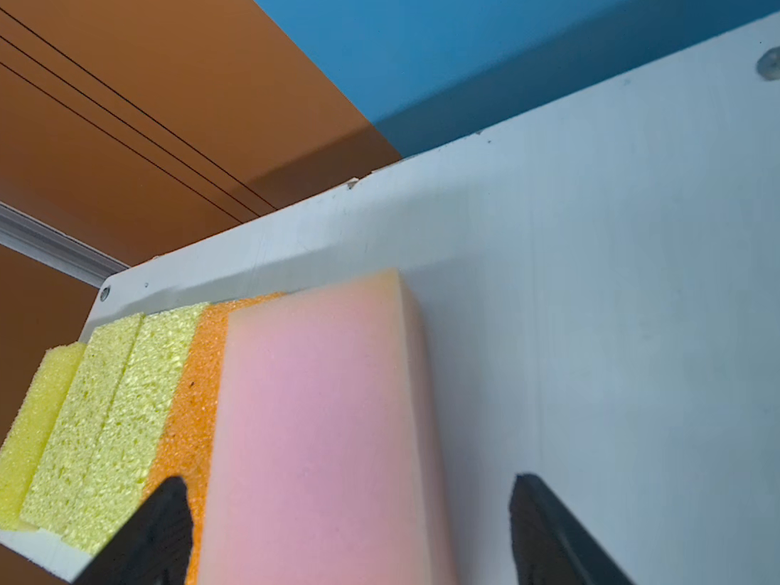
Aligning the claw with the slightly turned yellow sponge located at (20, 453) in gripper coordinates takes 226 millimetres left and 197 millimetres down.
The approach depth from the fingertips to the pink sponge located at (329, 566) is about 18 millimetres.
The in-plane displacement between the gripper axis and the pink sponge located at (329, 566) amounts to 4 millimetres left and 53 millimetres down.
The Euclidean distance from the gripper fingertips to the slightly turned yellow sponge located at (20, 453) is 346 millimetres.
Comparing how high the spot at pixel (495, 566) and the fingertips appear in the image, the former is lower.
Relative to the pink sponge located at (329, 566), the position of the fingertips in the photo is higher.
